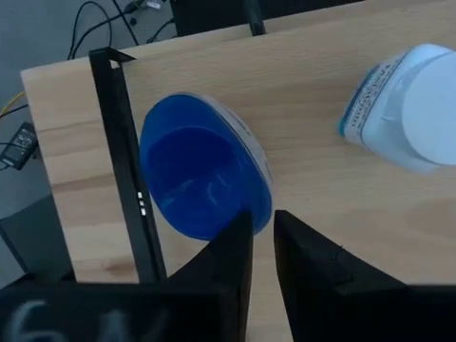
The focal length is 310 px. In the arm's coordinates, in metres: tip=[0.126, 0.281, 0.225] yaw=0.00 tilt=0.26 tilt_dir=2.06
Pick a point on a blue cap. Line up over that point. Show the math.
Blue cap: pixel (246, 204)
Where the gripper would land: (272, 186)
Gap right in the image ≈ -0.008 m
Gap up in the image ≈ 0.007 m (measured parallel to the ground, though from here the point appears below the landing spot)
Image right, in the arm's axes = (cos(yaw), sin(yaw)) = (cos(0.00), sin(0.00)) = (1.000, 0.000)
Image up, in the arm's axes = (-sin(yaw), cos(yaw)) = (0.000, 1.000)
Move = gap right × image right + gap up × image up = -0.008 × (1.000, 0.000) + 0.007 × (0.000, 1.000) = (-0.008, 0.007) m
New position = tip + move = (0.126, 0.281) + (-0.008, 0.007) = (0.118, 0.288) m
Length of the move = √((-0.008)² + 0.007²) = 0.011 m
Already lined up (within 0.02 m)? 0.011 < 0.02, so yes
